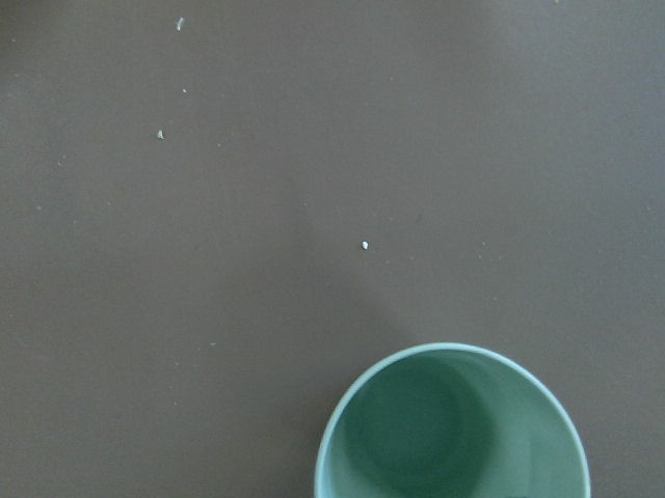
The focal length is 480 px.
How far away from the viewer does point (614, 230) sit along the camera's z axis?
0.225 m

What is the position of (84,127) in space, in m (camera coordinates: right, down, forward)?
(-0.122, -0.061, 0.236)

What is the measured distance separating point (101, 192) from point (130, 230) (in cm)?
2.4

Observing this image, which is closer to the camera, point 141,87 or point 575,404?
point 575,404

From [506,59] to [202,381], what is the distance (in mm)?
211

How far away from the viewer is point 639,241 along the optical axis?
8.81 inches

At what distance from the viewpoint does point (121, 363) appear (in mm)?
220

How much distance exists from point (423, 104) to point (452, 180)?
40 mm

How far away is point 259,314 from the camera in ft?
0.729

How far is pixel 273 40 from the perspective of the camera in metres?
0.241

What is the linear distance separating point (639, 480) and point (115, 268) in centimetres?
25.3

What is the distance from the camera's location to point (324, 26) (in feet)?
0.793

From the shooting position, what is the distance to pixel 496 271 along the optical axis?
0.223 meters

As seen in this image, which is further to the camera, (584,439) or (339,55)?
(339,55)

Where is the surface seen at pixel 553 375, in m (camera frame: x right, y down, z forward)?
(0.099, 0.055, 0.216)

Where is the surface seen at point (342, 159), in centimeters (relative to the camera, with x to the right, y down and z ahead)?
(0.4, -4.4, 23.2)

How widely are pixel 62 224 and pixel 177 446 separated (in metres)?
0.117

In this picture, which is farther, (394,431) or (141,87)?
(141,87)

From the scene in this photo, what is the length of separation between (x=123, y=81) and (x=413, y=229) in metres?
0.160

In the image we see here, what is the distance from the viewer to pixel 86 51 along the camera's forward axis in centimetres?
24.2

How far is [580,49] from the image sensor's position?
0.779 feet
